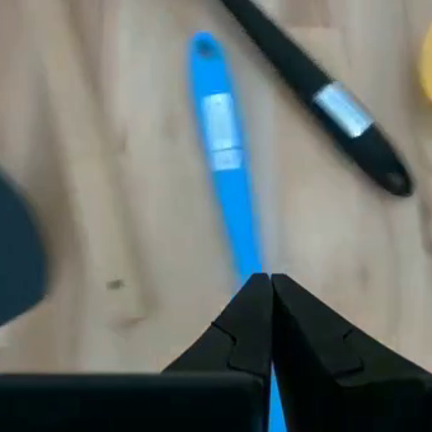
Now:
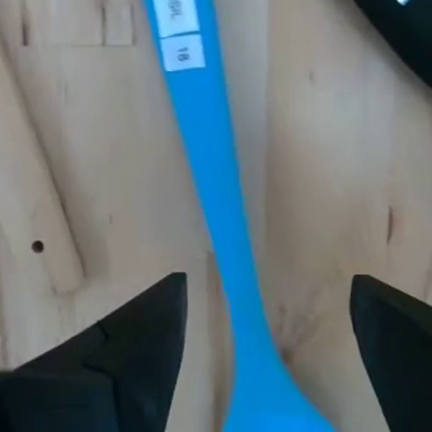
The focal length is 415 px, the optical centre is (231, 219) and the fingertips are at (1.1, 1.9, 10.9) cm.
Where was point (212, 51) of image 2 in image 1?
[243, 160]
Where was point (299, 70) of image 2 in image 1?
[297, 179]
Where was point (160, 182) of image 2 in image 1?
[204, 245]
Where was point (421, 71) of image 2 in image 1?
[374, 176]
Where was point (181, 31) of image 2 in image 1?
[224, 147]
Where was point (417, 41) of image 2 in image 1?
[369, 158]
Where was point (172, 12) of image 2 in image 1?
[219, 136]
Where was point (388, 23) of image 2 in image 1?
[352, 148]
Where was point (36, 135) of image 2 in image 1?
[123, 206]
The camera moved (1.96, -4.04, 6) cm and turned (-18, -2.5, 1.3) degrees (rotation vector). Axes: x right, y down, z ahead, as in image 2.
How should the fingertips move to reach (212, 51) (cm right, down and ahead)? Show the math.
Same point in image 1: (243, 160)
Lens distortion: small
With the camera's turn undone = (243, 160) rotated by (18, 2.5, -1.3) degrees = (260, 15)
Disparity in x = 260 - 212 = 48 px
Pixels from centre = 260 - 231 = 29 px
Depth = (focal length * move right - pixels from centre * move ahead) / disparity = (415 * 1.96 - 29 * 6) / 48 = (813.4 - 174) / 48 = 639.4 / 48 = 13.3 cm
Right of the camera = (x - centre x) * depth / focal length = (212 - 231) * 13.3 / 415 = -0.6 cm
Down from the camera = (y - centre y) * depth / focal length = (51 - 219) * 13.3 / 415 = -5.4 cm
Offset = (right, down, depth) - fingertips = (-0.6, -5.4, 13.3) - (1.1, 1.9, 10.9) = (-1.7, -7.3, 2.4) cm
Would closing now pinch that exact spot? no
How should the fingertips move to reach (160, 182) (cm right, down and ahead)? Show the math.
Same point in image 1: (204, 245)
Lens distortion: small
With the camera's turn undone = (204, 245) rotated by (18, 2.5, -1.3) degrees = (221, 113)
Disparity in y = 113 - 182 = -69 px
Pixels from centre = 113 - 219 = -106 px
Depth = (focal length * move down - pixels from centre * move ahead) / disparity = (415 * (-4.04) - (-106) * 6) / (-69) = (-1676.6 - (-636)) / (-69) = -1040.6 / (-69) = 15.1 cm
Right of the camera = (x - centre x) * depth / focal length = (160 - 231) * 15.1 / 415 = -2.6 cm
Down from the camera = (y - centre y) * depth / focal length = (182 - 219) * 15.1 / 415 = -1.3 cm
Offset = (right, down, depth) - fingertips = (-2.6, -1.3, 15.1) - (1.1, 1.9, 10.9) = (-3.7, -3.2, 4.2) cm
Would closing now pinch that exact spot? no
